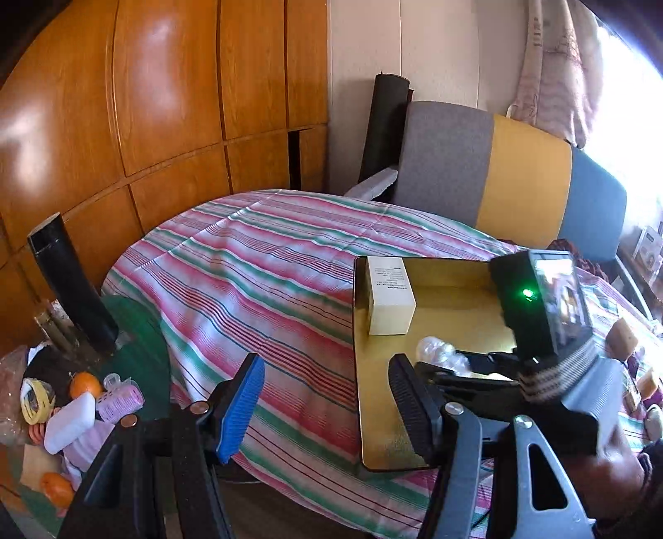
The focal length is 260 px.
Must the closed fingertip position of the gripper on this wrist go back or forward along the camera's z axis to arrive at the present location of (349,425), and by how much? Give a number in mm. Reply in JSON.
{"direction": "forward", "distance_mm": 90}

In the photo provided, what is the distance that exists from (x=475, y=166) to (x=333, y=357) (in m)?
0.971

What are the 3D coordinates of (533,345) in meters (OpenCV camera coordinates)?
(0.101, 0.027, 0.091)

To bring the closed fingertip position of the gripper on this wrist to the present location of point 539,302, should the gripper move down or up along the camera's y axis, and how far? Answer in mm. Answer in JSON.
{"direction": "up", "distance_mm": 29}

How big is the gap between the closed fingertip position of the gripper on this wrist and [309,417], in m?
0.132

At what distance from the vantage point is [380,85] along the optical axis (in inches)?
35.47

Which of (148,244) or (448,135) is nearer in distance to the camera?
(148,244)

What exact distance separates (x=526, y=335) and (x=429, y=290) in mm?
281

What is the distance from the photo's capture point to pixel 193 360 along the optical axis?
0.268 metres

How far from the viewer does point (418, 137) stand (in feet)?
2.899

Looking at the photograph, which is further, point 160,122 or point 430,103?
point 430,103

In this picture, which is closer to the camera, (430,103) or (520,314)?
(520,314)

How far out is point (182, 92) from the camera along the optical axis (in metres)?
0.500

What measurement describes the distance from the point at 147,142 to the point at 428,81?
4.048 feet

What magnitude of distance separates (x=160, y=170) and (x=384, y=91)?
1004mm

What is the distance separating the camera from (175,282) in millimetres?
396

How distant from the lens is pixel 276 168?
3.403 ft

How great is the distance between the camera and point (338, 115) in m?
1.203

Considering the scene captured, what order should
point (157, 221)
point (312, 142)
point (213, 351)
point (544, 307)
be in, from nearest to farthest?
1. point (544, 307)
2. point (213, 351)
3. point (157, 221)
4. point (312, 142)

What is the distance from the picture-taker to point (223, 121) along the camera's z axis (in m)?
0.689

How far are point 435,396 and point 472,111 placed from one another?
115.1 cm

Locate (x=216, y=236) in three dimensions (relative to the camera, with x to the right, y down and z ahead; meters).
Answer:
(-0.240, -0.118, 0.513)

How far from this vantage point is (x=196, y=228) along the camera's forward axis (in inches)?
21.81

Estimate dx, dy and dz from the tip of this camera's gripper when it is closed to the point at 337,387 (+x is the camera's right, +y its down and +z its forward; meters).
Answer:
(0.013, 0.067, 0.124)

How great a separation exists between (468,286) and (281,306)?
0.293m

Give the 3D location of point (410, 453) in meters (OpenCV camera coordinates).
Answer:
(0.079, 0.152, 0.193)

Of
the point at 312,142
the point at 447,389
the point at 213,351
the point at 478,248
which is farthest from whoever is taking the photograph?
the point at 312,142
